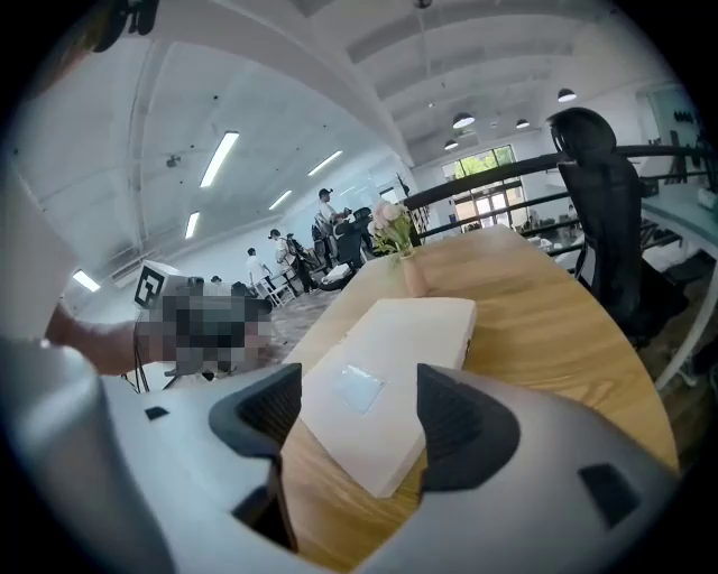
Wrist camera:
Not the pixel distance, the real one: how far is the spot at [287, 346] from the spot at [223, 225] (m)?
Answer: 4.87
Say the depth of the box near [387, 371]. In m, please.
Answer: 0.24
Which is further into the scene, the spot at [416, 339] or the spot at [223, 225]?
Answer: spot at [223, 225]
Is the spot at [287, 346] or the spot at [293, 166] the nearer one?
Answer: spot at [287, 346]
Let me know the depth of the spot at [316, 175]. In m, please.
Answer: 4.98
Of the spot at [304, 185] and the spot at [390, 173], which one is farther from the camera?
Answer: spot at [304, 185]
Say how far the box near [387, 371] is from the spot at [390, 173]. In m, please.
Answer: 5.49
